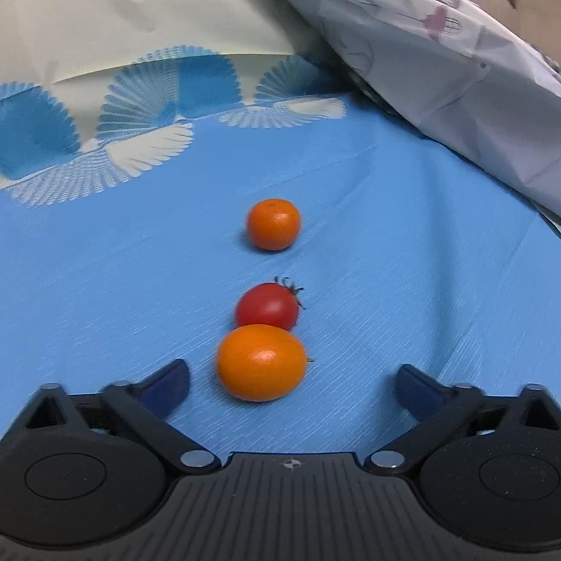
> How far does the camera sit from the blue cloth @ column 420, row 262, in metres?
About 0.214 metres
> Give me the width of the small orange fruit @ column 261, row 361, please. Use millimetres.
About 38 millimetres
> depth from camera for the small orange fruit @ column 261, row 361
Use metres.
About 0.127 metres
